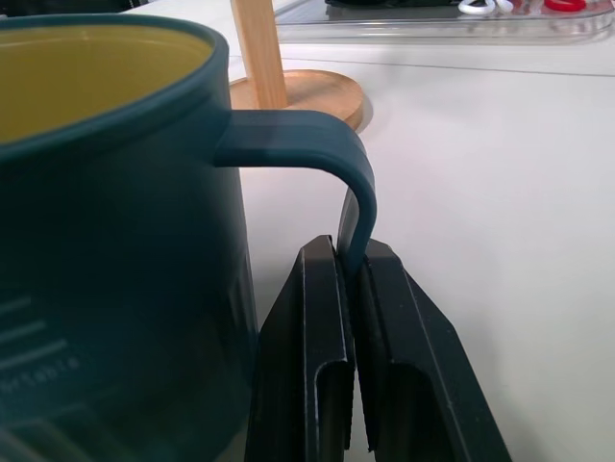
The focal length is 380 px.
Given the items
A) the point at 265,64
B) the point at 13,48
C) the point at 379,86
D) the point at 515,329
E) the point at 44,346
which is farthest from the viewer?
the point at 379,86

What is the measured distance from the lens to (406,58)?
34.7 centimetres

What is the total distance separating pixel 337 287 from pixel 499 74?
0.976 feet

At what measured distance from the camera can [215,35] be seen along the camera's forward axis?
77 millimetres

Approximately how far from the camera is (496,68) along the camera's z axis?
0.300m

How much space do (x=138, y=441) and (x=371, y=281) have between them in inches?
2.41

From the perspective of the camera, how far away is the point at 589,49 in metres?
0.300

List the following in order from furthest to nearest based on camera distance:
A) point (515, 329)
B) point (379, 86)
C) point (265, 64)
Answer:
1. point (379, 86)
2. point (265, 64)
3. point (515, 329)

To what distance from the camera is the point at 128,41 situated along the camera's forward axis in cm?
8.9

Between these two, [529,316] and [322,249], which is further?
[529,316]

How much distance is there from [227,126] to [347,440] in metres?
0.059

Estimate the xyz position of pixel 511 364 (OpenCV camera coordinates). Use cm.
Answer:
(6.3, 4.1, 11.4)

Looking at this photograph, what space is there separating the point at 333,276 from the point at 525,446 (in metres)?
0.074

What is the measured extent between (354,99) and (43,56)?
20.9cm

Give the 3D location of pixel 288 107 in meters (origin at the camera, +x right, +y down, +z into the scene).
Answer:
(-0.010, -0.088, 0.271)

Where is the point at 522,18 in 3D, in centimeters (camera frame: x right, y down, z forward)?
(19.3, -18.6, 33.0)

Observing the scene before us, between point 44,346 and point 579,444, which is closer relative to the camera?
point 44,346

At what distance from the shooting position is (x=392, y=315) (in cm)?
6.4

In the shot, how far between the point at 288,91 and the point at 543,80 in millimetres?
187

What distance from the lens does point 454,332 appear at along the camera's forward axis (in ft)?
0.210

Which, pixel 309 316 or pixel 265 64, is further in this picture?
pixel 265 64

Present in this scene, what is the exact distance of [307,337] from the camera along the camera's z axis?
0.061 meters

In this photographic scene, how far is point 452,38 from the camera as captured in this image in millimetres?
342
